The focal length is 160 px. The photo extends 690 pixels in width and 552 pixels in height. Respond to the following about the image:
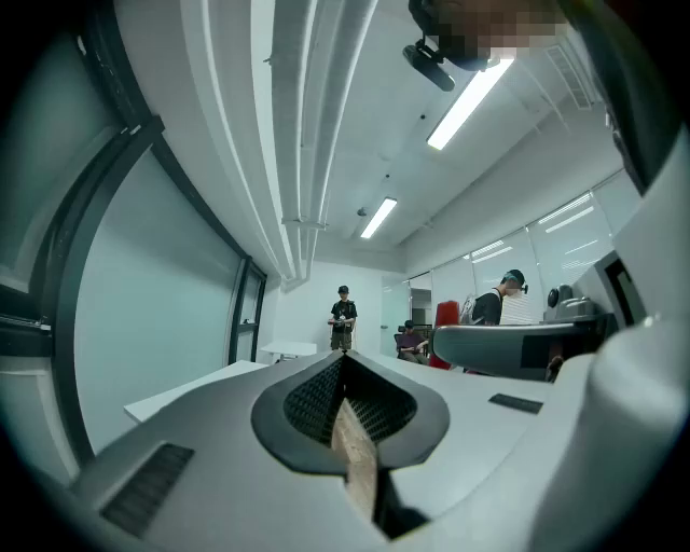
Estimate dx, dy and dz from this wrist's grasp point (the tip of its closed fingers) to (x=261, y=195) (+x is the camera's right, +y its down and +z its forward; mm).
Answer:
(-672, -678, 1022)

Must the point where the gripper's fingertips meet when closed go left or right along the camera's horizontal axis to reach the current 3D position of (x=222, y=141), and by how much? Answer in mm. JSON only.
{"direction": "left", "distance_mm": 593}

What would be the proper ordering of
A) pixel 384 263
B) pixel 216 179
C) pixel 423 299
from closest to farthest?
1. pixel 216 179
2. pixel 423 299
3. pixel 384 263

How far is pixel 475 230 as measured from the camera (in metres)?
2.450

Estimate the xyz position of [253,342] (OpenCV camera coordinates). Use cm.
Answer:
(-154.1, 113.9, 241.8)

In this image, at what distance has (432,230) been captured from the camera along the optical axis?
354.8 cm

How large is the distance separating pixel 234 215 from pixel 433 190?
10.197 feet

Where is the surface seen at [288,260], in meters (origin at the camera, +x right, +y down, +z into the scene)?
(-0.934, -0.234, 2.571)

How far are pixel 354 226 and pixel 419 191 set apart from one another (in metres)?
1.743

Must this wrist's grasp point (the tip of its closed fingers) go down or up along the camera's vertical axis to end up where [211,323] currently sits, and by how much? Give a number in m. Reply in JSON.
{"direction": "down", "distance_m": 0.404}

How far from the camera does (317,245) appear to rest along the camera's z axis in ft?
13.732

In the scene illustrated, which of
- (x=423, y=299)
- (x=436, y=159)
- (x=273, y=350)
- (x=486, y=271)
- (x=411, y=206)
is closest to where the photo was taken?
(x=273, y=350)

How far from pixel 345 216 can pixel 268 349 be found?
298.6 centimetres

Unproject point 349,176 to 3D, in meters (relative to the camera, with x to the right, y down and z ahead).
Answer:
(0.067, -1.623, 2.449)

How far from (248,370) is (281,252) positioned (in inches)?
67.15

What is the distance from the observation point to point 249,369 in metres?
0.875

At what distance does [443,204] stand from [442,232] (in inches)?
24.75

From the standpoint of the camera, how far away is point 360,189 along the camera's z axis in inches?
107.65

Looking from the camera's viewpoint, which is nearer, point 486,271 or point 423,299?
point 486,271

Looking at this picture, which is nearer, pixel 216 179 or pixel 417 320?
pixel 216 179

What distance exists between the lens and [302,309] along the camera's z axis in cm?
368.4

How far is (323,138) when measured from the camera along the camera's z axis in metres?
0.697

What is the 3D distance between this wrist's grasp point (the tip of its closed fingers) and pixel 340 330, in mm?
3038

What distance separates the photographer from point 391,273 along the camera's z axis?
4.459 meters

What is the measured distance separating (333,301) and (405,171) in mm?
3078

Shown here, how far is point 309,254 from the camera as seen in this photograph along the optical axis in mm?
2313

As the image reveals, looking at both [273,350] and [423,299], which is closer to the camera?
[273,350]
